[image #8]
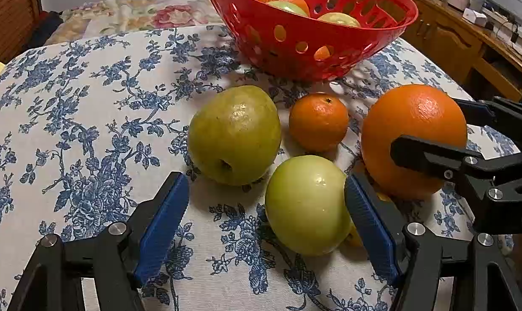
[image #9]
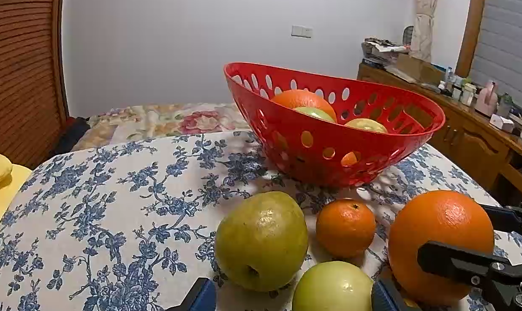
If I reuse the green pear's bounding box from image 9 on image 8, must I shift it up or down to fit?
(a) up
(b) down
a
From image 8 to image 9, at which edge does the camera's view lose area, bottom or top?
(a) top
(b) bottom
b
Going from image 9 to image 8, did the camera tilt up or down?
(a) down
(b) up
a
